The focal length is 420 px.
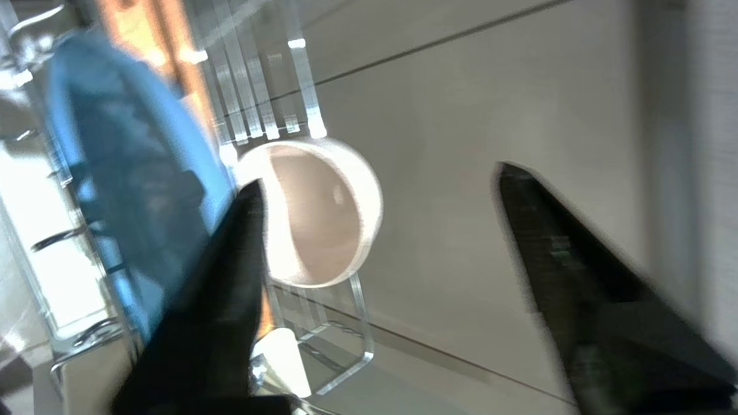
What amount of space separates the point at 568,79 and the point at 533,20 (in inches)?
1.89

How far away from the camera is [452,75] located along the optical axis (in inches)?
14.04

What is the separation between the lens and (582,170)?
306 millimetres

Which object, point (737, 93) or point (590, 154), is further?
point (590, 154)

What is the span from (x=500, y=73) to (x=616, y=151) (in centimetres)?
10.1

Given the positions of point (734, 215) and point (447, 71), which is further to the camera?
point (447, 71)

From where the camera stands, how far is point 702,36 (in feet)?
0.720

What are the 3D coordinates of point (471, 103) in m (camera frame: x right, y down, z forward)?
(0.085, -0.087, 0.353)

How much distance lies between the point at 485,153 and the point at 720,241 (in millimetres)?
166

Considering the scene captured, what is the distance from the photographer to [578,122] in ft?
0.980

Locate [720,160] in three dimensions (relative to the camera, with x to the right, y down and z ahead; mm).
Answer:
(187, -25, 229)

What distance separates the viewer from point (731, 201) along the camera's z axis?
0.230 meters

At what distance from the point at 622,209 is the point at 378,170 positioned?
235 mm

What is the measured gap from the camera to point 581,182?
30.9 centimetres

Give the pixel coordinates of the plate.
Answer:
(128, 180)

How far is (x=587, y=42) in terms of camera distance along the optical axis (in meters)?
0.279

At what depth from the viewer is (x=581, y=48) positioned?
0.283 metres
